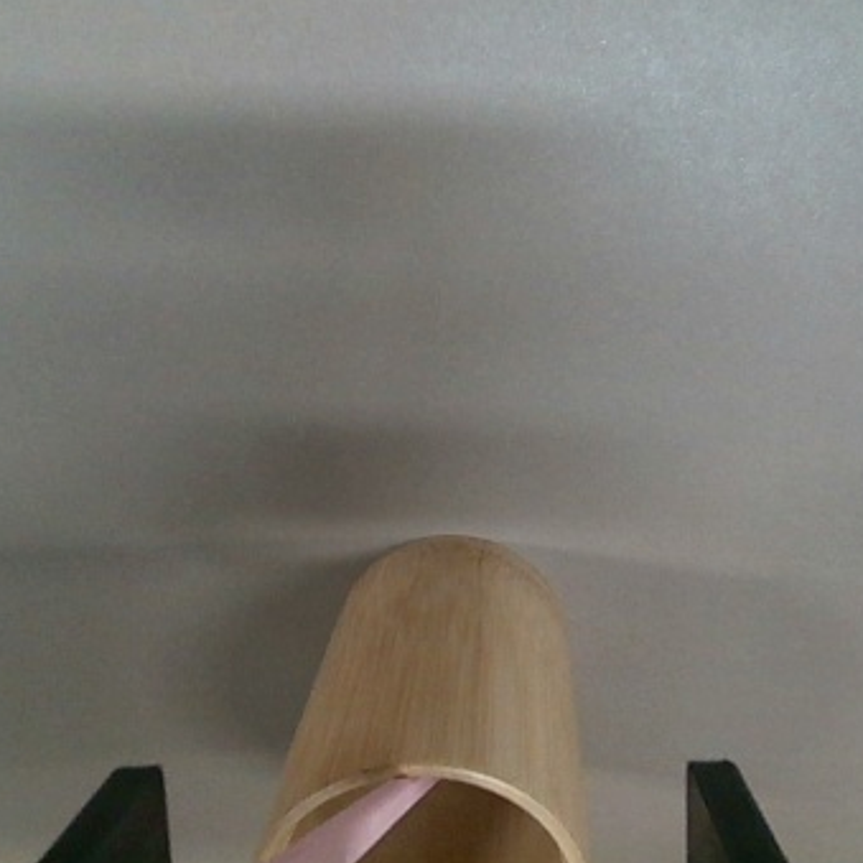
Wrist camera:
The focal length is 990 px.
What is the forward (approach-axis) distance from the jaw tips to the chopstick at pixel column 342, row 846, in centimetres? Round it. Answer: 5 centimetres.
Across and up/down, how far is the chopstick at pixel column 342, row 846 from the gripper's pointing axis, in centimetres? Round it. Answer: Left 2 centimetres, then down 4 centimetres.
